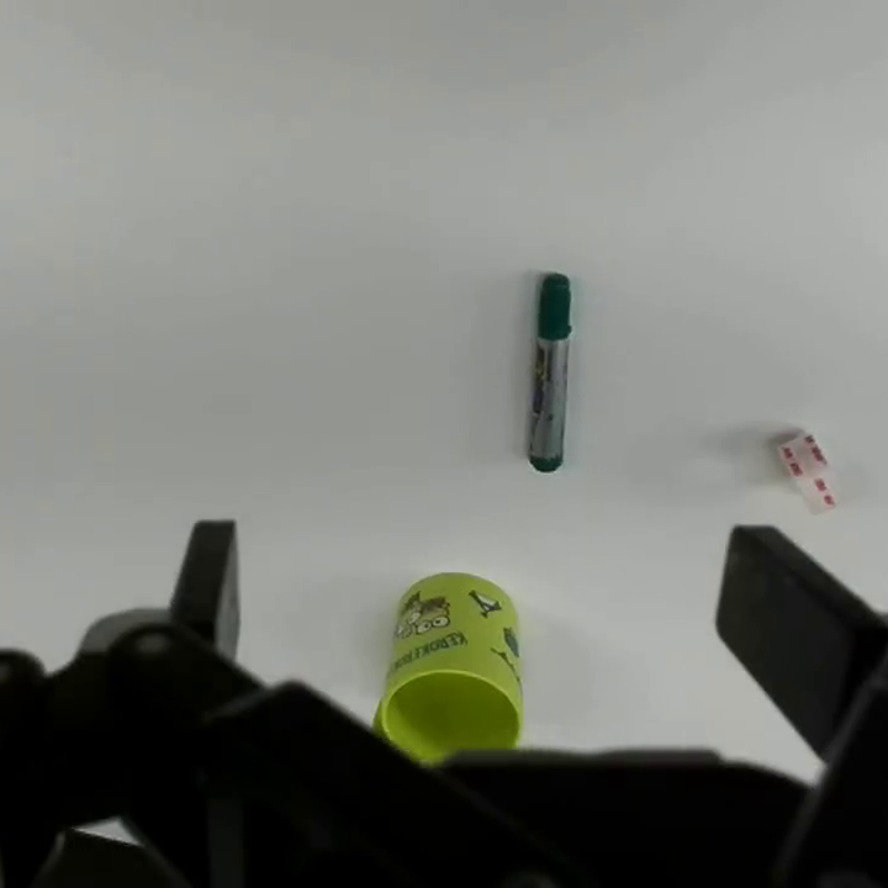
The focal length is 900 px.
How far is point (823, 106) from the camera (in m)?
0.437
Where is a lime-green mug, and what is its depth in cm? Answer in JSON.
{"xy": [450, 711], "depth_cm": 58.8}
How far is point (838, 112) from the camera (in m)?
0.437
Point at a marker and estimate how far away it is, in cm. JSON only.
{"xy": [554, 328], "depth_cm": 49.9}
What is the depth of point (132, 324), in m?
0.561
